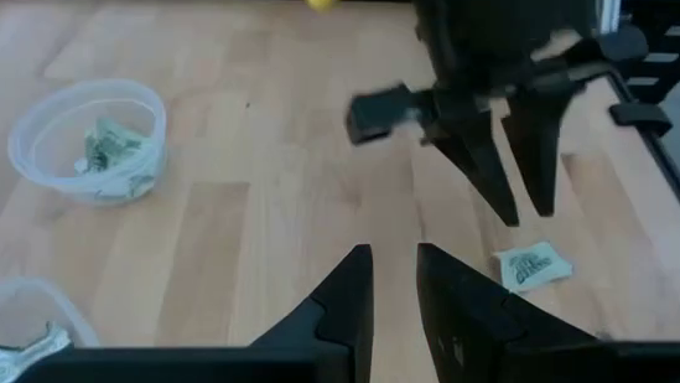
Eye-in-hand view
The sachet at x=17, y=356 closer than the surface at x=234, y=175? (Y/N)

Y

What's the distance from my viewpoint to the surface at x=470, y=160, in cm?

about 23.8 cm

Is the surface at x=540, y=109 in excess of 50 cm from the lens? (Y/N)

N

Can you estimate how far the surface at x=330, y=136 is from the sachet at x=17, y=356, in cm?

about 26.9 cm

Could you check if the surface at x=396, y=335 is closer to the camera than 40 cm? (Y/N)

Y

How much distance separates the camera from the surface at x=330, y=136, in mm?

about 369 mm

